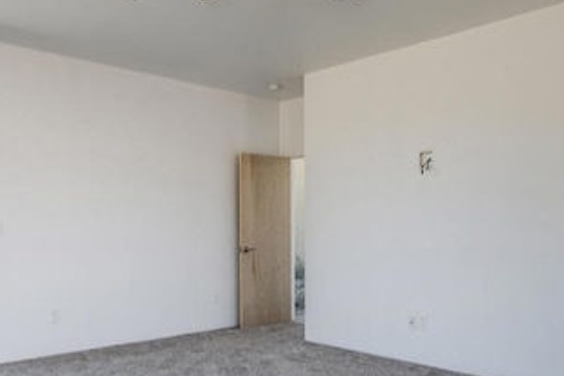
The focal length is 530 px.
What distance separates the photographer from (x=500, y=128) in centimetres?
445

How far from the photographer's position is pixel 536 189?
424 cm

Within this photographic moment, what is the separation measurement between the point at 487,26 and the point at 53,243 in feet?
13.9

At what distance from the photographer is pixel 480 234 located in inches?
177

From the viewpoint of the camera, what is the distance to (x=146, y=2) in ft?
12.7

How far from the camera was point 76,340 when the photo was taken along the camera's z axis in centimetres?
495

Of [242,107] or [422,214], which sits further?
[242,107]

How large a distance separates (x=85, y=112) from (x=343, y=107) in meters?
2.58

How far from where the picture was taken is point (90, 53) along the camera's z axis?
5011mm

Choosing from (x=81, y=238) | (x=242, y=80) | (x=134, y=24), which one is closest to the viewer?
(x=134, y=24)

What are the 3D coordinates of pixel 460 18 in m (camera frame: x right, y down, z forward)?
(1.36, -1.29, 4.39)

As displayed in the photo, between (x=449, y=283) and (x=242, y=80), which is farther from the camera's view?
(x=242, y=80)

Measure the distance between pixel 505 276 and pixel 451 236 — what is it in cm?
54

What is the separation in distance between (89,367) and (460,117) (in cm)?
382

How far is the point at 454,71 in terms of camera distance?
4730 mm

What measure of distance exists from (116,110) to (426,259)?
11.1 feet

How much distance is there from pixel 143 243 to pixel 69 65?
1.94m

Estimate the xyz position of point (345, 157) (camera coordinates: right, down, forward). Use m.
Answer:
(0.61, -0.29, 5.44)

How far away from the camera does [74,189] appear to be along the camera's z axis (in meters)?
5.09

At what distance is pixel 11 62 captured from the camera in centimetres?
475

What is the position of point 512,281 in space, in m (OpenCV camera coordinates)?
(1.79, 0.75, 4.31)

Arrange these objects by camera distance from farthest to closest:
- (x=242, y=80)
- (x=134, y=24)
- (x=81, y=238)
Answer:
(x=242, y=80), (x=81, y=238), (x=134, y=24)

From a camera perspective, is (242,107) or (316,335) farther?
(242,107)
